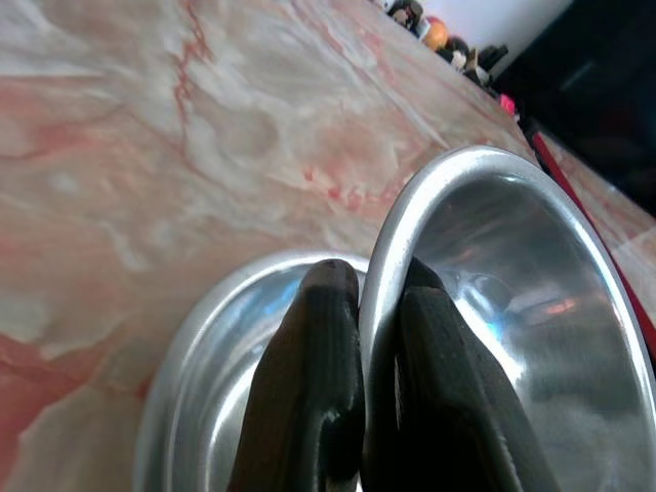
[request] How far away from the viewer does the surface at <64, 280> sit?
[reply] Around 16.2 centimeters.
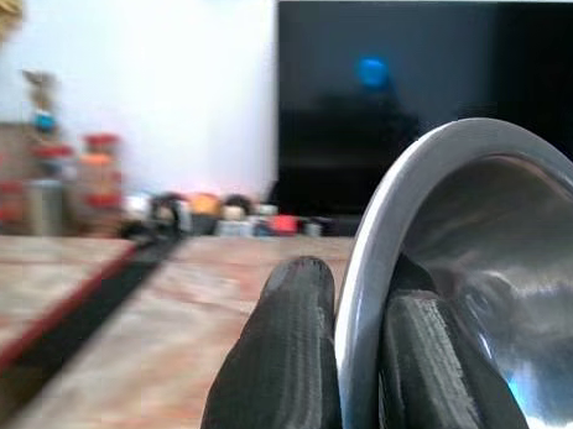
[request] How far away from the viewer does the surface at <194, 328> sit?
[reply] Around 64.5 centimeters.
